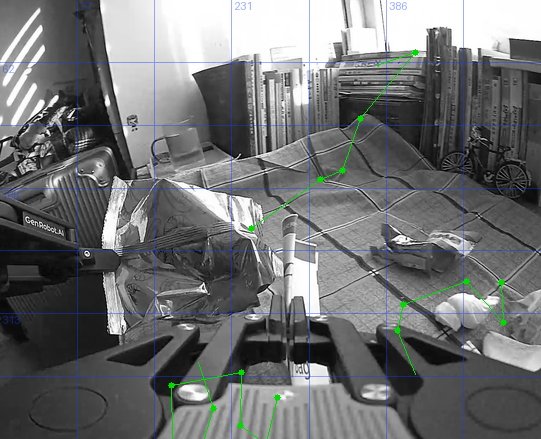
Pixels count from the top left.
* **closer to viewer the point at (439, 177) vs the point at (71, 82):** The point at (439, 177)
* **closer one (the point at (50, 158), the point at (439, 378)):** The point at (439, 378)
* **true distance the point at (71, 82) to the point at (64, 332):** 109.0 centimetres
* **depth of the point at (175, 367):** 6.9 centimetres
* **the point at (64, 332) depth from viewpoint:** 77.6 centimetres
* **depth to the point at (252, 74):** 57.5 centimetres
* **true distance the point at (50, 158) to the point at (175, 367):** 113.8 centimetres
